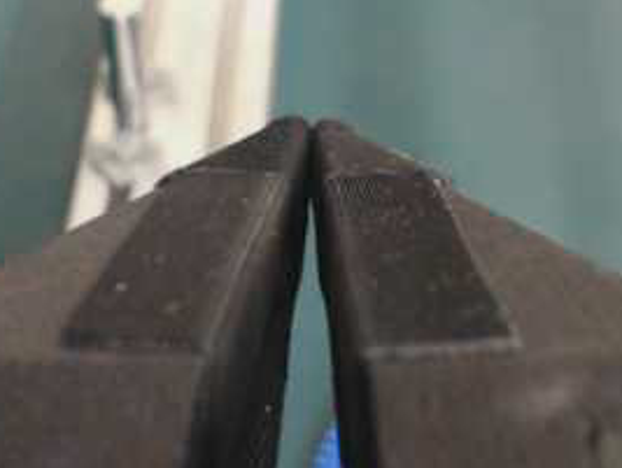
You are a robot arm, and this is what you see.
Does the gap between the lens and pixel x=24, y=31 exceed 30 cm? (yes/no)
yes
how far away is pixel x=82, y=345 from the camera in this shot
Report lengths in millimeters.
That's 98 mm.
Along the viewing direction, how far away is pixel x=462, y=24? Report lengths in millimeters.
Roughly 584 mm from the viewpoint.
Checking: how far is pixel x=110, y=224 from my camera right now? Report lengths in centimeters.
Looks like 12.4 cm.
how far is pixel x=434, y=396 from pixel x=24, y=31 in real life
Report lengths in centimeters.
Close to 50.5 cm.
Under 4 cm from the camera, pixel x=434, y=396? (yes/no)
no
